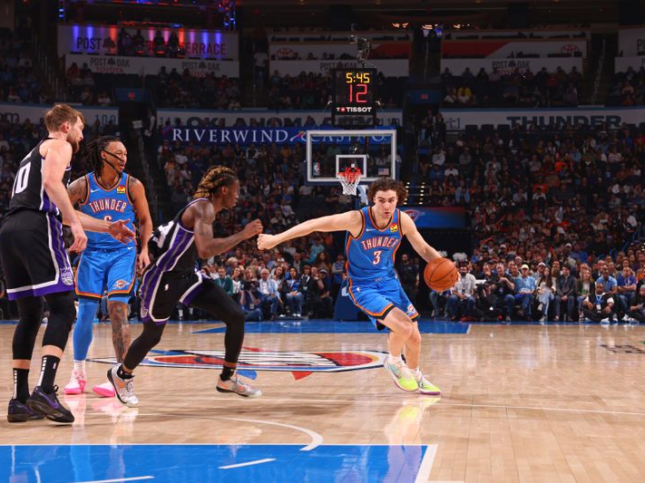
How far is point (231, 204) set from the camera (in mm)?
6741

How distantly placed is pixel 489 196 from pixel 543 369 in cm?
1620

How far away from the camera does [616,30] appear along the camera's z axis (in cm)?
3316

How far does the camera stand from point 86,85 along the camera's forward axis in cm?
2998

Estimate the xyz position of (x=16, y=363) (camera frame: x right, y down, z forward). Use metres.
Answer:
(-2.12, 0.85, 6.19)

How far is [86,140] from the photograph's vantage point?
27.9 m

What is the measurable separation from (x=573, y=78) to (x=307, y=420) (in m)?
26.3

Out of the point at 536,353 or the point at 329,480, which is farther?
the point at 536,353

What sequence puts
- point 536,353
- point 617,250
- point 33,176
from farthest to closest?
point 617,250 → point 536,353 → point 33,176

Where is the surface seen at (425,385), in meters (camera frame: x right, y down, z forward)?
(0.90, 1.25, 7.71)

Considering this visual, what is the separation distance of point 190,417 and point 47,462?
1.63 meters

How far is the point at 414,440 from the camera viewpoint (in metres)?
5.55

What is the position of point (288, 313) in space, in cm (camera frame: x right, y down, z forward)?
(-76, 162, 2012)

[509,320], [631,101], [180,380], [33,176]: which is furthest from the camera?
[631,101]

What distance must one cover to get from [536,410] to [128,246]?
12.2ft

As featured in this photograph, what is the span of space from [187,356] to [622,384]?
5.17 m

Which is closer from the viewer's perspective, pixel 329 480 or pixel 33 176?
pixel 329 480

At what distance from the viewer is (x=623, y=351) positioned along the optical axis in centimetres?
1175

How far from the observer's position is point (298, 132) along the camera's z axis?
1076 inches

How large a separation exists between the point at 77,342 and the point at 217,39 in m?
26.7

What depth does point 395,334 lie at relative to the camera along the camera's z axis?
7.68m

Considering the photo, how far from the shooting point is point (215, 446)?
5389 mm

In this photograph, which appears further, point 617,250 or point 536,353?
point 617,250
